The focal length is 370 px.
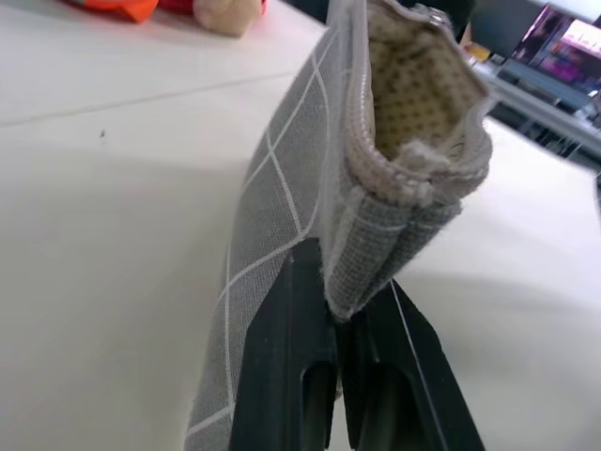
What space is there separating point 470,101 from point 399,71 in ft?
0.097

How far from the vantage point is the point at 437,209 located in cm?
5.5

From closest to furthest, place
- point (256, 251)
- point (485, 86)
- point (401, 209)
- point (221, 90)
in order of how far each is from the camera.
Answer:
point (401, 209)
point (485, 86)
point (256, 251)
point (221, 90)

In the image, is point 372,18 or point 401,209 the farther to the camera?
point 372,18

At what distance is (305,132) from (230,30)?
408mm

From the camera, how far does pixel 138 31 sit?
1.247 feet

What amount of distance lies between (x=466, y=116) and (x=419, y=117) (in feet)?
0.071

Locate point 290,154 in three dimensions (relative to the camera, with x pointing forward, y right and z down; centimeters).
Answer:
(13.2, -0.3, -2.6)

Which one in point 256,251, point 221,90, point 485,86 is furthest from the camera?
point 221,90

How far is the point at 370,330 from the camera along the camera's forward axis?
62 mm

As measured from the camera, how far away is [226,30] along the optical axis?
46.2 cm

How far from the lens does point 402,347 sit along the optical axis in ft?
0.199

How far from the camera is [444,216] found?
56mm

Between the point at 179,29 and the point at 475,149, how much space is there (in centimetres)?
45.0

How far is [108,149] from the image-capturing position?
9.26 inches

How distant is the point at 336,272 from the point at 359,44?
58 millimetres

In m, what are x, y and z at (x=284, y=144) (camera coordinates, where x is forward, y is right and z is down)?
(0.140, -0.006, -0.031)

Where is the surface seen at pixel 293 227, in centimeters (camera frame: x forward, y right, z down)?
(11.1, -0.2, 0.1)

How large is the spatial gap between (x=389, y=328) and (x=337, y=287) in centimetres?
1.1

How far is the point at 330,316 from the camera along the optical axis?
0.064 m

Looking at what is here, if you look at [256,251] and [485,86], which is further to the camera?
[256,251]

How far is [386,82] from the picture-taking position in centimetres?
11.2

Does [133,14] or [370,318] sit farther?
[133,14]
